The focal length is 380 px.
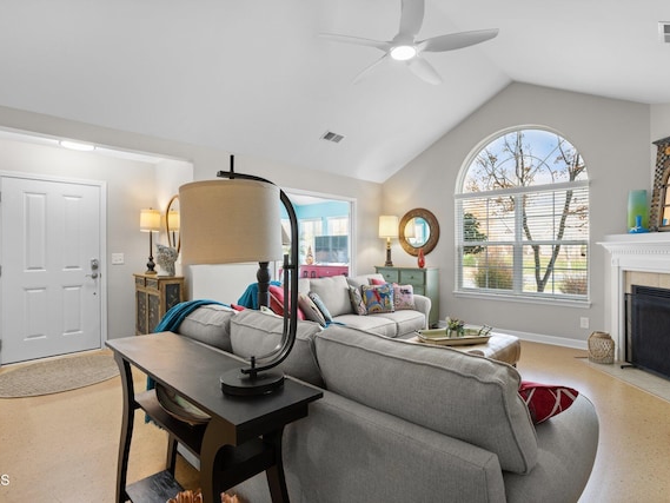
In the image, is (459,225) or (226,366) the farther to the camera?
(459,225)

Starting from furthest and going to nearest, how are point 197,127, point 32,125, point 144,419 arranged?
point 197,127 → point 32,125 → point 144,419

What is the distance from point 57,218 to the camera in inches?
169

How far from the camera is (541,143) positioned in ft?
15.7

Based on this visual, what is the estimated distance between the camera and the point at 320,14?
3201 mm

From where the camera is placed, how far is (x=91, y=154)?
449cm

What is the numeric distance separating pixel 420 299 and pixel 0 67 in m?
4.28

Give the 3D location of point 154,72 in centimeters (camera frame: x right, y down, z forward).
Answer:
(-147, -147, 318)

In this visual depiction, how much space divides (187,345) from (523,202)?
4586mm

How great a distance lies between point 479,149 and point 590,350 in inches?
115

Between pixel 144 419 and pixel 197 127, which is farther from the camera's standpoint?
pixel 197 127

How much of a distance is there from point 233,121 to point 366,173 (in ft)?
7.94

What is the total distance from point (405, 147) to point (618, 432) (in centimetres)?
421

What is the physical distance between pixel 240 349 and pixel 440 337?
1829mm

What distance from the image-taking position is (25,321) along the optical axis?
407 centimetres

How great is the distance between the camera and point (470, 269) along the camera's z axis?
541cm

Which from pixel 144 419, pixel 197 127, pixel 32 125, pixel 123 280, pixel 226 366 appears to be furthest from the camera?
pixel 123 280

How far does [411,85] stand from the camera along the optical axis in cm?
433

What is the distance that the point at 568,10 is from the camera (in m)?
2.65

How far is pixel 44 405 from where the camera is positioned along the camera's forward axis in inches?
115

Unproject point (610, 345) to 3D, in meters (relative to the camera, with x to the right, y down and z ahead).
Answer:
(2.76, 0.94, 3.72)

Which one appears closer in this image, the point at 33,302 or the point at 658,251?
the point at 658,251

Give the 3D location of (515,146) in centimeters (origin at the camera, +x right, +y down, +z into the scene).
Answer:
(241, -140, 500)
